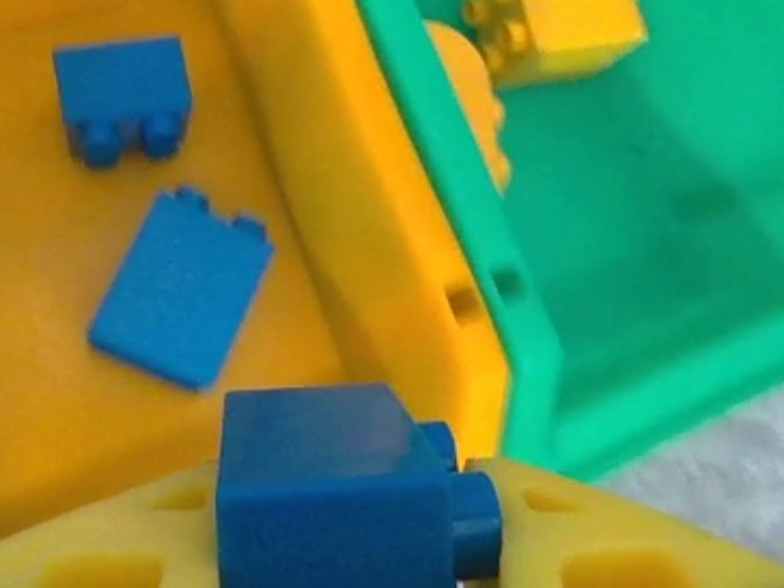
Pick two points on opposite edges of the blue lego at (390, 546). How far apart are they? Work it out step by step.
Actual size ≈ 2.4 cm
Edge pixels: (218, 546), (498, 546)
Apparent size = 498 - 218 = 280 px
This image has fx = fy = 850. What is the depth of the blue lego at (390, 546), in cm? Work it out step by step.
Depth = focal length × actual size / apparent size = 850 × 2.4 / 280 = 7.3 cm
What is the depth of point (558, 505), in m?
0.08
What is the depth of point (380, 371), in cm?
21.1
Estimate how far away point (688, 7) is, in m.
0.24
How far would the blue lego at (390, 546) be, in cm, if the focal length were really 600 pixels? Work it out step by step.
Depth = focal length × actual size / apparent size = 600 × 2.4 / 280 = 5.1 cm
